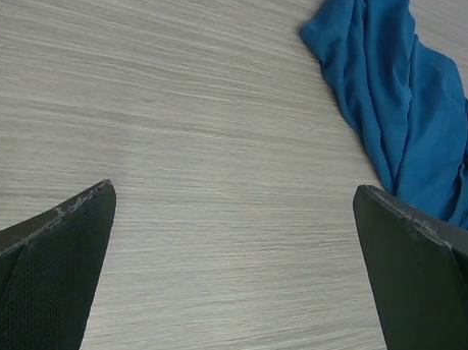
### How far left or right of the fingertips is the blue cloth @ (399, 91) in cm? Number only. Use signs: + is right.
18.3

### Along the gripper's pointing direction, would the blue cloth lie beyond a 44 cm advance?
Nope

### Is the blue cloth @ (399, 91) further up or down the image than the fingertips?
Up

